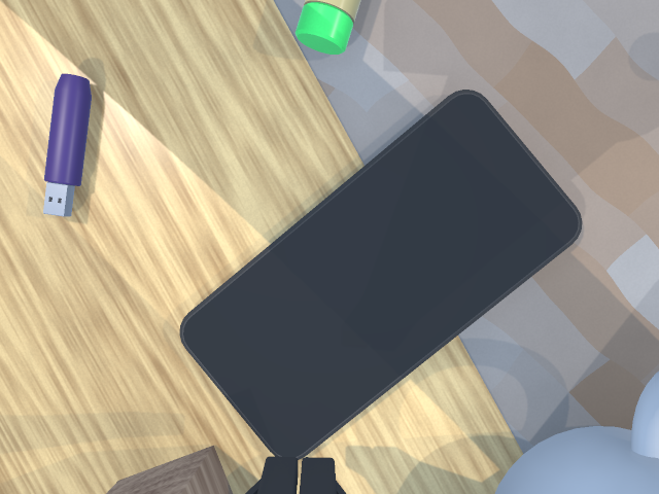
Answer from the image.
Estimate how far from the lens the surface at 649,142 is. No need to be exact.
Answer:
Along the camera's viewing axis, the surface at 649,142 is 193 mm out.
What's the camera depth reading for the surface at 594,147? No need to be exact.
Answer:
The surface at 594,147 sits 194 mm from the camera.
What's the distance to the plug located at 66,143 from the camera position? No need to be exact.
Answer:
The plug located at 66,143 is at a depth of 193 mm.
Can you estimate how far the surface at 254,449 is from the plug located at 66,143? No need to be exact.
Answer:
As the crow flies, the plug located at 66,143 to the surface at 254,449 is 135 mm.
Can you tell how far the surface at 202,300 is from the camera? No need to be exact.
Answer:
The range from the camera to the surface at 202,300 is 204 mm.
